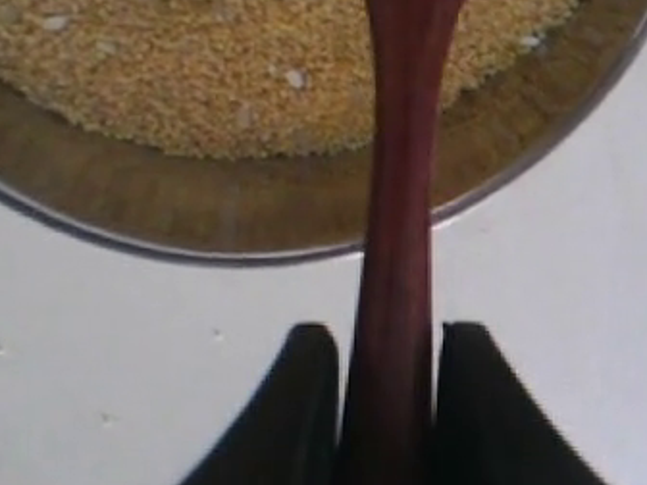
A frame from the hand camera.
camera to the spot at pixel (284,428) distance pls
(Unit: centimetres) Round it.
Maybe 9 cm.
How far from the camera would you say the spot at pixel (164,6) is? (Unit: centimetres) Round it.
I'd estimate 17 cm.
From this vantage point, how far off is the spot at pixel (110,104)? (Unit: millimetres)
Estimated at 177 mm.
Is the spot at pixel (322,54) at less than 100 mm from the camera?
No
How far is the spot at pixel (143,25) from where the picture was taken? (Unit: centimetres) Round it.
About 17 cm from the camera.
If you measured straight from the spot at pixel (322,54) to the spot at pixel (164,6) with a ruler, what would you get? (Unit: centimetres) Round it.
I get 3 cm.
